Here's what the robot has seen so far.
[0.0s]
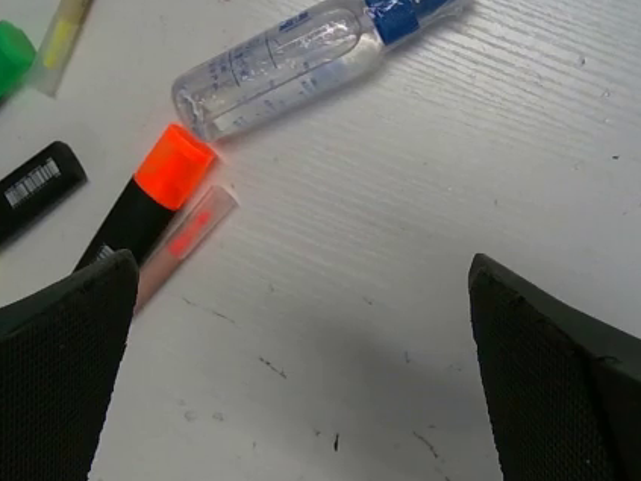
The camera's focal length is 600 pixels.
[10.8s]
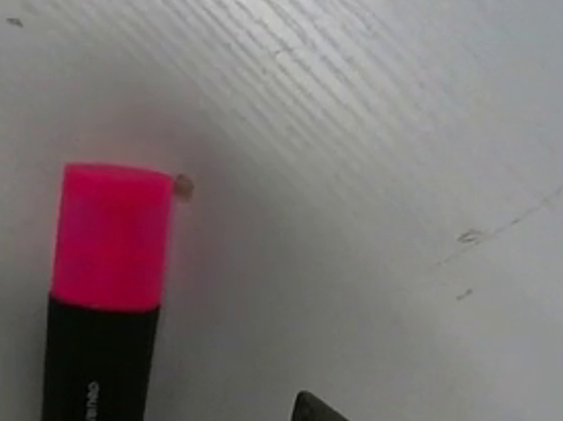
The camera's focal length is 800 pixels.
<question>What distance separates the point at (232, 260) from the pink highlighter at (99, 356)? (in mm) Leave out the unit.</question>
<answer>42</answer>
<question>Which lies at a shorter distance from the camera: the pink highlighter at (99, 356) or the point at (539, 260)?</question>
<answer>pink highlighter at (99, 356)</answer>
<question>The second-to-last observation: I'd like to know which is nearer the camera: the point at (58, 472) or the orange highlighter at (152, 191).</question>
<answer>point at (58, 472)</answer>
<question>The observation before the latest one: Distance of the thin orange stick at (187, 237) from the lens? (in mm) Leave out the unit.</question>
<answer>285</answer>
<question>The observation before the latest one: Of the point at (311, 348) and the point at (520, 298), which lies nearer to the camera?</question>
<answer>point at (520, 298)</answer>
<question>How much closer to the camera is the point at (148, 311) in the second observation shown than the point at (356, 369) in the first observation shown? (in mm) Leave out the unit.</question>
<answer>92</answer>
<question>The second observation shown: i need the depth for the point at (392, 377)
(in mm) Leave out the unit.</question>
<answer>218</answer>
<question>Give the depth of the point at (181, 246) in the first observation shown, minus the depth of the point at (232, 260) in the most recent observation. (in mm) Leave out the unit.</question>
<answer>80</answer>
